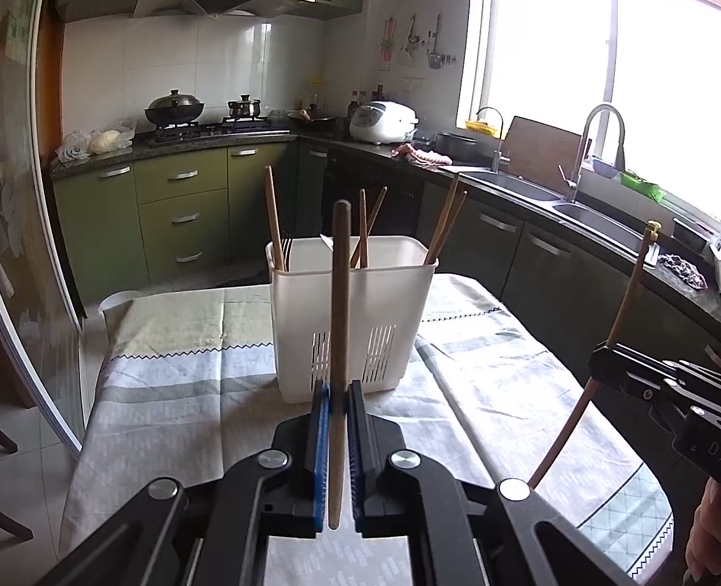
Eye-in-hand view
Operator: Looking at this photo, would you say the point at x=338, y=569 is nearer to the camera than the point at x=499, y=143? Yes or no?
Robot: Yes.
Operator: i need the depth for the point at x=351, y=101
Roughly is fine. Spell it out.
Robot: One hundred ninety-five centimetres.
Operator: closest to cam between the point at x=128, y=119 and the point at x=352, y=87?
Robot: The point at x=128, y=119.
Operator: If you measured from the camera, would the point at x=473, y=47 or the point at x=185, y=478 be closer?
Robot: The point at x=185, y=478.
